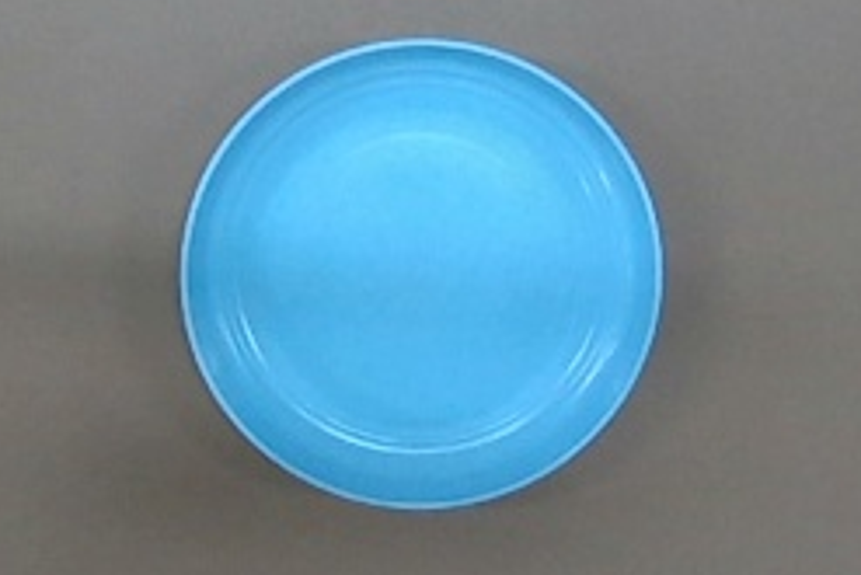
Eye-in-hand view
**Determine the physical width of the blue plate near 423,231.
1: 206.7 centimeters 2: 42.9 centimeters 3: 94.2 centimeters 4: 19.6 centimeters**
4

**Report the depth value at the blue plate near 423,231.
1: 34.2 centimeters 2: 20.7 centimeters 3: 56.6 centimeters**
3

